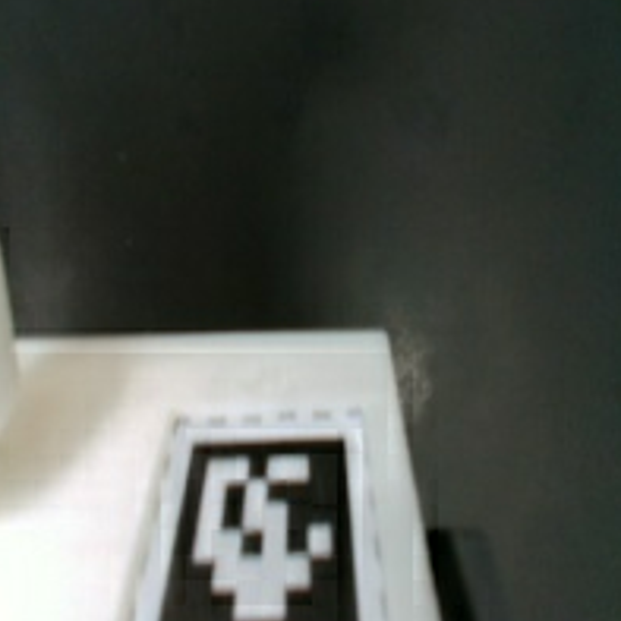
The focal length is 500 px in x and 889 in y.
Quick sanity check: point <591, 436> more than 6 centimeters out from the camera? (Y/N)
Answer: Y
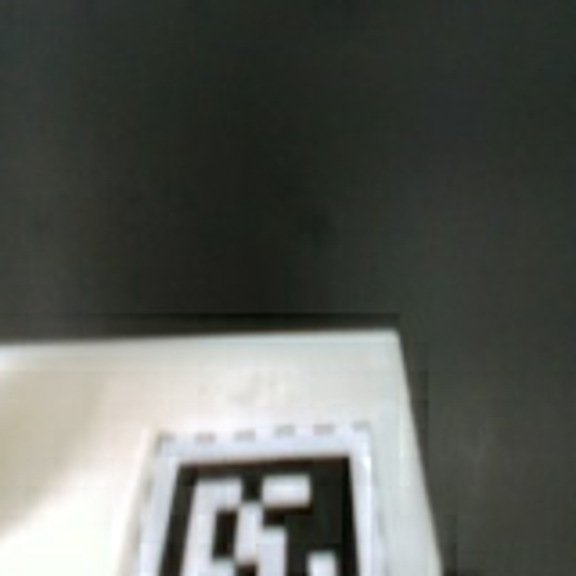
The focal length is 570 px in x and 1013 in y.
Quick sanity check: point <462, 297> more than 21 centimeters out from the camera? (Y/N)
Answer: N
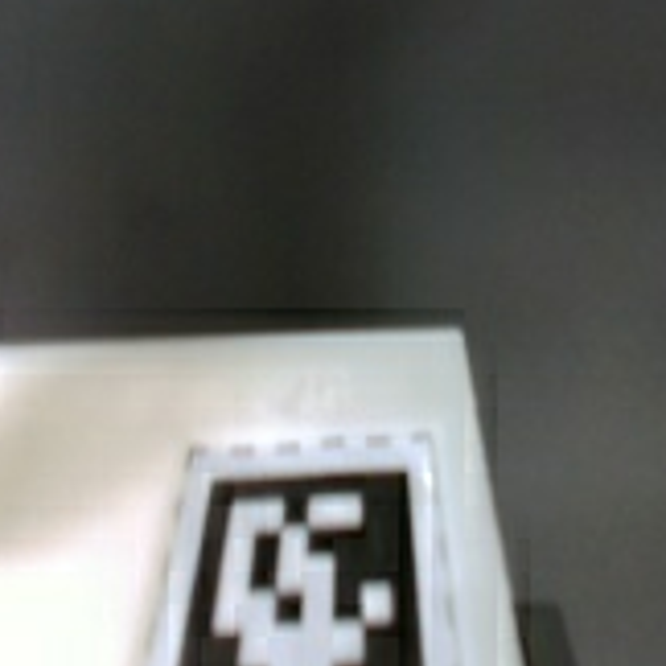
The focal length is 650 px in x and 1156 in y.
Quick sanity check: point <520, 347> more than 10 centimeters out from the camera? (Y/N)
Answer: Y
